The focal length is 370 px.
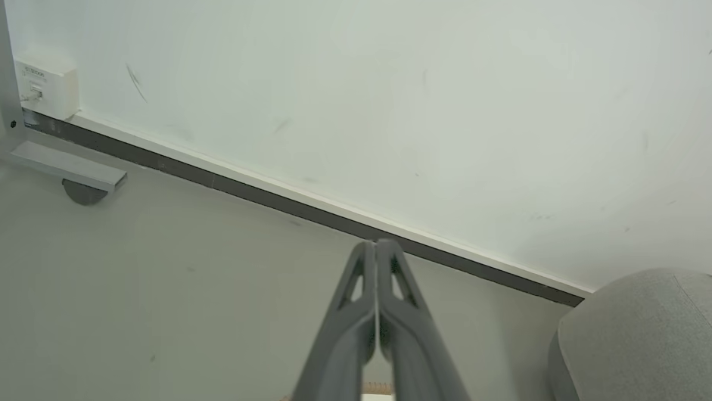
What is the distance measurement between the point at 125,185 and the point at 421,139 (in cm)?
57.2

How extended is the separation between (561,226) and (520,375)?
331mm

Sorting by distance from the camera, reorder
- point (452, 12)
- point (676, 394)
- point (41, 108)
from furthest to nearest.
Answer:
point (41, 108), point (452, 12), point (676, 394)

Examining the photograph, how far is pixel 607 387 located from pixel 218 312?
615 millimetres

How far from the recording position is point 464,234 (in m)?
0.83

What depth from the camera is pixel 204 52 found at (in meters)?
0.64

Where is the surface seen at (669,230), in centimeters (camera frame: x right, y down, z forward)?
(69.4, 6.5, 77.6)

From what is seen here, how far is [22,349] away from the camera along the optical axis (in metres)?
0.45

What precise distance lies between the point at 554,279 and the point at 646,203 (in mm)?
263

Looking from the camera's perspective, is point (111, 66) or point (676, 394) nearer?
point (676, 394)

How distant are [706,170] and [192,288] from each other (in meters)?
0.98

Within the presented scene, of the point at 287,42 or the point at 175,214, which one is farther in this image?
the point at 175,214

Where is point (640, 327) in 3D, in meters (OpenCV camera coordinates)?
(0.425, 0.189, 0.517)

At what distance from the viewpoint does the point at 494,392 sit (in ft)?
2.12

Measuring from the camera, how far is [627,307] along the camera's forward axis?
1.810ft

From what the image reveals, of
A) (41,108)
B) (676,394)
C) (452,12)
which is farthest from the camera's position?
(41,108)

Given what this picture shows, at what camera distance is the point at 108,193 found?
25.83 inches

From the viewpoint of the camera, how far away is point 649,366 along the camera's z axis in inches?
18.86

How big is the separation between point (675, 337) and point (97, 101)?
3.353 ft

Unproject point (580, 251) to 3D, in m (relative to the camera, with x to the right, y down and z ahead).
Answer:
(0.523, 0.119, 0.831)

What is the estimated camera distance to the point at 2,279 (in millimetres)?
502

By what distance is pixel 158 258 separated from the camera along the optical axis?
619 mm

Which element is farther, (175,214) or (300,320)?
(175,214)
